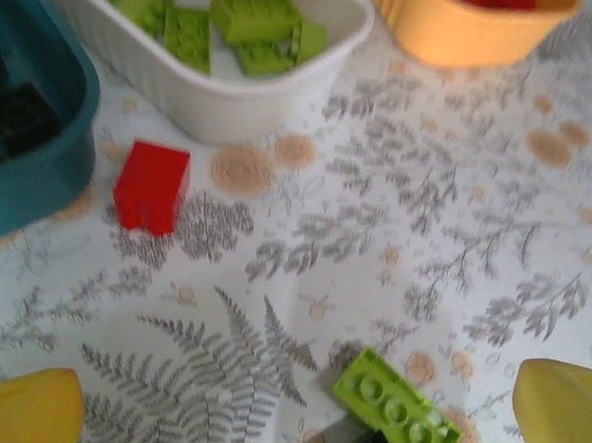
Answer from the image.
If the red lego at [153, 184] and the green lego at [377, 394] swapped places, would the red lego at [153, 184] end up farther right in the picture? yes
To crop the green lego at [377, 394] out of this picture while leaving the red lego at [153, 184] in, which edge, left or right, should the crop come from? right
